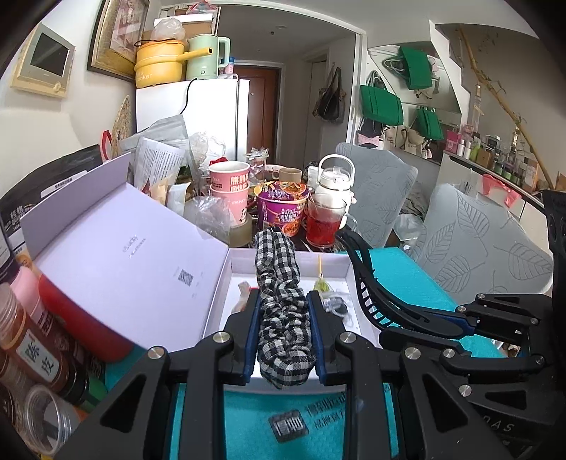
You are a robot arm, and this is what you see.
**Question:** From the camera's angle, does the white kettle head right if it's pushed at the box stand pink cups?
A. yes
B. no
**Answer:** B. no

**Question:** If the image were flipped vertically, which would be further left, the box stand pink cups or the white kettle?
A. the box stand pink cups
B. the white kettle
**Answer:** A. the box stand pink cups

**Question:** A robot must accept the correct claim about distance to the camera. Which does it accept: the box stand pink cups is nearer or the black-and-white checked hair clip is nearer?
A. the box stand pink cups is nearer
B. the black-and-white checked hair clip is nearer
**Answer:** B. the black-and-white checked hair clip is nearer

